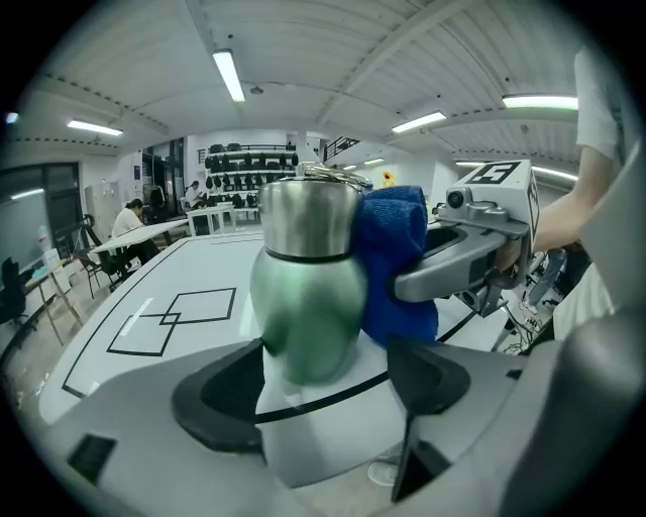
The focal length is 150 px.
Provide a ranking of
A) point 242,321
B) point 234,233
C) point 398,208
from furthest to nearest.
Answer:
point 234,233 > point 242,321 > point 398,208

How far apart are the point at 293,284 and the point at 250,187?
3.65 m

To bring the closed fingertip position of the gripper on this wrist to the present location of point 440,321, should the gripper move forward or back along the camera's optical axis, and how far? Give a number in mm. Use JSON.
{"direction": "forward", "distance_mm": 52}

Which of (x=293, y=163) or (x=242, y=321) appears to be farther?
(x=293, y=163)

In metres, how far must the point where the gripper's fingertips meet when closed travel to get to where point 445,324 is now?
0.16

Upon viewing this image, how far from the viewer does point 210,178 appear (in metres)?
2.48

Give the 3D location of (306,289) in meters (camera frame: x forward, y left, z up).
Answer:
(0.076, 0.009, -0.014)

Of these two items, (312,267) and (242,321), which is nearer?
(312,267)

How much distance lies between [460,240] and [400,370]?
103 millimetres

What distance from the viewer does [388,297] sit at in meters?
0.10

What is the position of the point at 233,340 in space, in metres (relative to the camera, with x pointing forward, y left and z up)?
(0.128, 0.091, -0.080)

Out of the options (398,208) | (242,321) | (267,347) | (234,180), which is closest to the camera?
(398,208)

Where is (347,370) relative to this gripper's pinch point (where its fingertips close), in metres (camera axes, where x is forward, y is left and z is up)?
(0.003, -0.011, -0.040)

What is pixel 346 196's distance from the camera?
68 mm

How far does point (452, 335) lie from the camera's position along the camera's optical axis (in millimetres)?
138

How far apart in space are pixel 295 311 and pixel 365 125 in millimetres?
4452

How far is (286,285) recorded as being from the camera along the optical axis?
0.09m

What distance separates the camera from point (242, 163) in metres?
2.64

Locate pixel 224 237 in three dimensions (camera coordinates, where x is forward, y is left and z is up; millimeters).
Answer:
(437, 325, 75)

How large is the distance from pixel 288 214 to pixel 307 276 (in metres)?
0.03

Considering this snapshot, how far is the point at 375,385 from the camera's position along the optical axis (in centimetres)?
9.9

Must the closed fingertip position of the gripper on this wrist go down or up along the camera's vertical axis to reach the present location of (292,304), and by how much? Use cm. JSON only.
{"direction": "up", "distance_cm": 2.6}

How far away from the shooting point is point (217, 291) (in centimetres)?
19.4

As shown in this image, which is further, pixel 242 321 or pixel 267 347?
pixel 242 321

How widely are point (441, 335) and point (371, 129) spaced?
4.62 meters

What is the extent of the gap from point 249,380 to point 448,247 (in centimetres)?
15.3

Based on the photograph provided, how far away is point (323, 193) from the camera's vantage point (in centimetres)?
6.3
